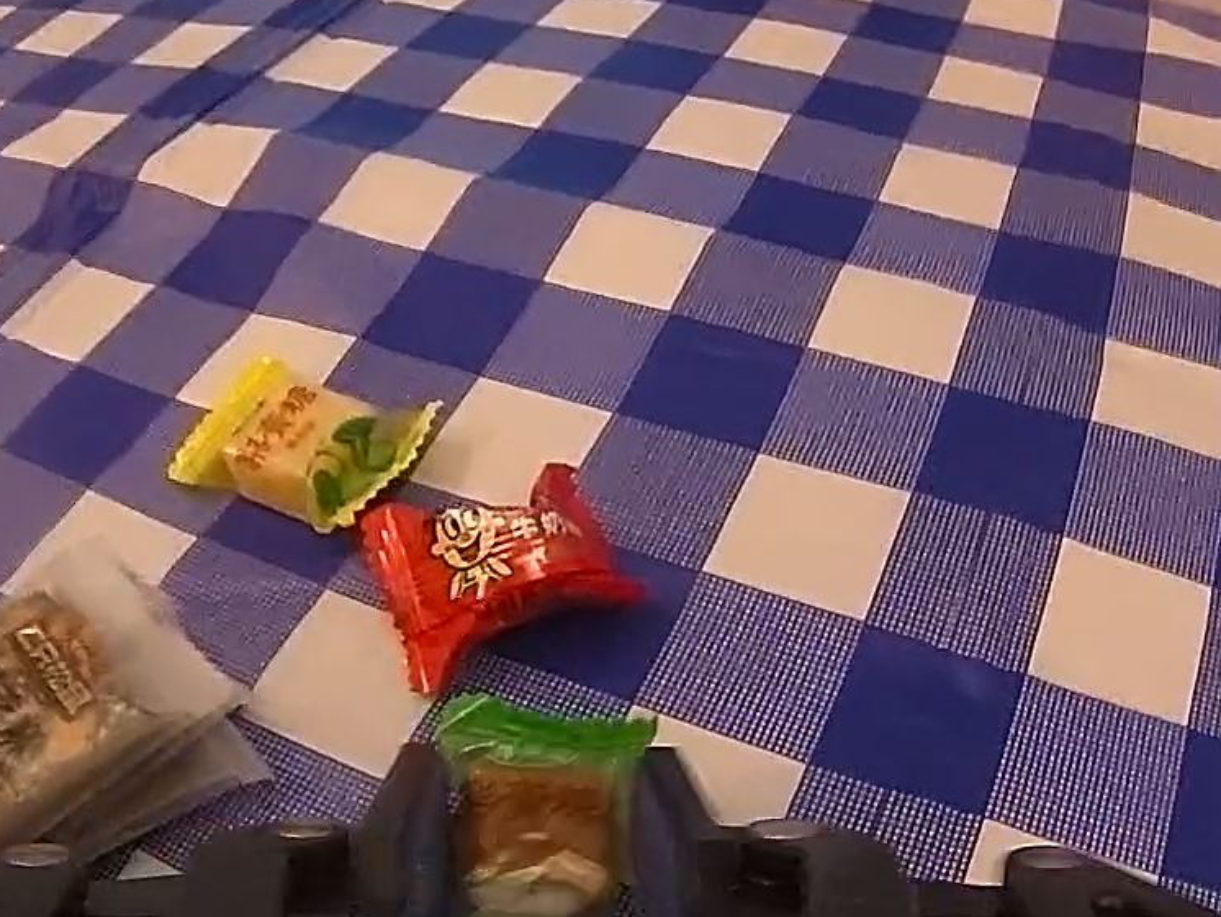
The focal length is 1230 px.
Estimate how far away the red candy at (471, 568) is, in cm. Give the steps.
True size ≈ 3.5 cm
Opposite edges: (390, 606), (591, 514)
Apparent size = √((591 - 390)² + (606 - 514)²) = 221 px
Depth = focal length × true size / apparent size = 1230 × 3.5 / 221 = 19.5 cm
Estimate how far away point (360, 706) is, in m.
0.190
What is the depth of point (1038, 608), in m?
0.189
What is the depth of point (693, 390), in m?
0.230
